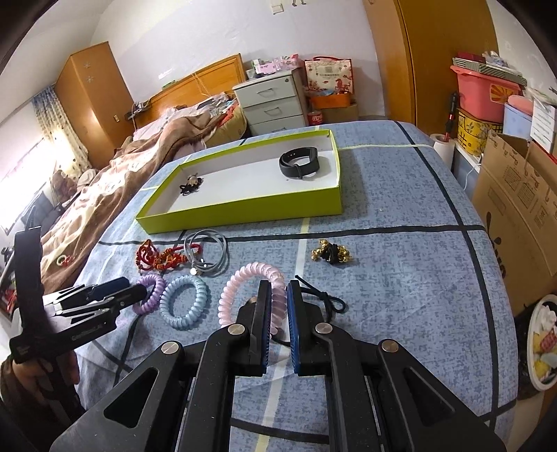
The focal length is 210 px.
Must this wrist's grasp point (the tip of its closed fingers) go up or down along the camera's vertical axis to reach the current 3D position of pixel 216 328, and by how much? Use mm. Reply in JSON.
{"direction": "down", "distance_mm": 38}

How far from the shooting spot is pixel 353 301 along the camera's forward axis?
13.8 centimetres

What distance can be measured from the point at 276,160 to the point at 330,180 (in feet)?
0.350

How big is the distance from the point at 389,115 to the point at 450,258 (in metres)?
1.558

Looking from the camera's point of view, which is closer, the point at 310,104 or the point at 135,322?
the point at 135,322

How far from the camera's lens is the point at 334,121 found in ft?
4.513

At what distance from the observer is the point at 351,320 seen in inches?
5.10

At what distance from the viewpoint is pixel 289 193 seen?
0.623 feet

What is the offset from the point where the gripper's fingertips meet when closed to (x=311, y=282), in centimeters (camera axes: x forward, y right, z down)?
(3.1, 2.5, 0.1)

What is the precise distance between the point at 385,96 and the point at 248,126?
3.426 feet

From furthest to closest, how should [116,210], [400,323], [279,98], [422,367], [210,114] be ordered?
[210,114]
[279,98]
[116,210]
[400,323]
[422,367]

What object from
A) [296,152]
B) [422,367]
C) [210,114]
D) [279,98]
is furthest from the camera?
[210,114]

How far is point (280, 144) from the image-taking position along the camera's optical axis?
0.303 metres

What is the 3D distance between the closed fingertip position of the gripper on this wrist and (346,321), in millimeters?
51

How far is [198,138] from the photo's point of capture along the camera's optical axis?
3.130 feet

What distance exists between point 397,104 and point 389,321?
4.247ft

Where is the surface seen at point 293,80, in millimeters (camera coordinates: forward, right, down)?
(1038, 101, -914)

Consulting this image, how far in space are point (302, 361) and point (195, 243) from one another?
0.191 m

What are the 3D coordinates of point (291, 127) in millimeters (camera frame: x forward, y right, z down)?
(1276, 95, -696)

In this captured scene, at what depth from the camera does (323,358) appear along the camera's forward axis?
6.3 cm

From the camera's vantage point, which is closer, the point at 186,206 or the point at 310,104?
the point at 186,206

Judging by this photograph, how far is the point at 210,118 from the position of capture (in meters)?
1.221

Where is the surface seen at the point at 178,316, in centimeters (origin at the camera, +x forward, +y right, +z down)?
(16.8, -8.9, 7.5)

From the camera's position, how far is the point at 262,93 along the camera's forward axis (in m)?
1.114

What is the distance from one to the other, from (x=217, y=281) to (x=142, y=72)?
256.3 cm

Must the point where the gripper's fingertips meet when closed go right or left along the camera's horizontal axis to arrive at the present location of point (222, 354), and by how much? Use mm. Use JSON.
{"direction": "left", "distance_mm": 19}
